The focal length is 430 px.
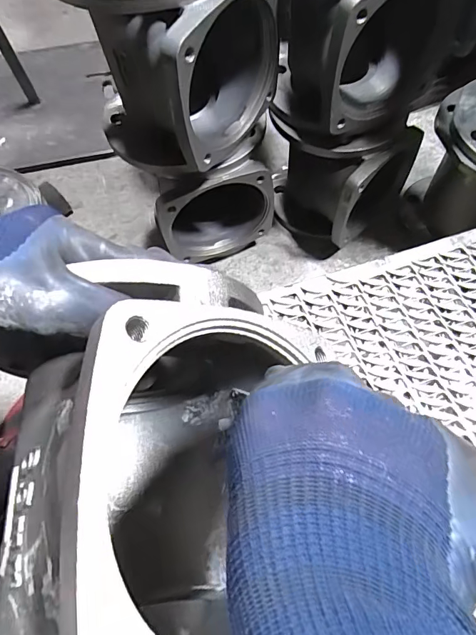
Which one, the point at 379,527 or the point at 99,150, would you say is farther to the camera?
the point at 99,150

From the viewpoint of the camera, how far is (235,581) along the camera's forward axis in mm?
139

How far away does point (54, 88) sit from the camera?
2.650ft

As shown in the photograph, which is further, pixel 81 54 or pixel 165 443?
pixel 81 54

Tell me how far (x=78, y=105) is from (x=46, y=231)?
702 mm

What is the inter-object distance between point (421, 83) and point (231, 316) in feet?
1.249

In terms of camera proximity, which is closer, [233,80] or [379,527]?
[379,527]

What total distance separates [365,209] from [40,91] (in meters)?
0.664

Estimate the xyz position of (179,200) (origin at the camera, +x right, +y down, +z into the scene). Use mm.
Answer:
(-67, -137, 487)

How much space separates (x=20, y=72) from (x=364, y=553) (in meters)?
0.938

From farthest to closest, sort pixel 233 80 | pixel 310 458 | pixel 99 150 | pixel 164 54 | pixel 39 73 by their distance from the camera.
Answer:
1. pixel 39 73
2. pixel 99 150
3. pixel 233 80
4. pixel 164 54
5. pixel 310 458

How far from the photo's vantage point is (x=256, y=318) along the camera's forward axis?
0.771 feet

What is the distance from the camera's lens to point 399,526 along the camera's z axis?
0.129m

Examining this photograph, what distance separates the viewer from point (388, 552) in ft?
0.409

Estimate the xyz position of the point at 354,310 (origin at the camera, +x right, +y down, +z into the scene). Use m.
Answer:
(0.111, -0.008, 0.401)

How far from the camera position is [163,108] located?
40.8 centimetres

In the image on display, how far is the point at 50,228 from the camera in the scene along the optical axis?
23.0 cm

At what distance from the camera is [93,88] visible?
0.805 metres

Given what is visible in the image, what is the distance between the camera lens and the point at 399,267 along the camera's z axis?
409 mm

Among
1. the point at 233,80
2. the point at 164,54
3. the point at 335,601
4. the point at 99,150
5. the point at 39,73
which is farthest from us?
the point at 39,73

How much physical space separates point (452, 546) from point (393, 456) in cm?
2.7

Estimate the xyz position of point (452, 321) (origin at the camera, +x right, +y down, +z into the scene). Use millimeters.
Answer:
(202, 2, 390)

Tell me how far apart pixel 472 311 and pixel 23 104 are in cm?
84.2
